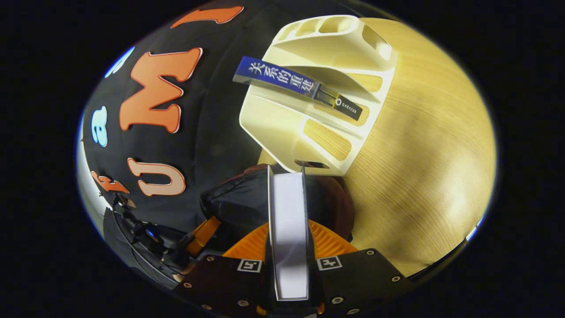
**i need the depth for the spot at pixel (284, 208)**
About 0.124 m

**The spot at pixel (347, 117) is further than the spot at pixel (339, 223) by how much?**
About 0.054 m

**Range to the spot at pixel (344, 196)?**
About 0.232 m

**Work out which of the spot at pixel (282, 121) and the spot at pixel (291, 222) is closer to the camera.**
The spot at pixel (291, 222)

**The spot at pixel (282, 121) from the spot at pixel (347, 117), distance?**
About 0.179 m

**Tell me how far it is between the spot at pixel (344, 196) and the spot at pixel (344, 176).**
About 0.050 m

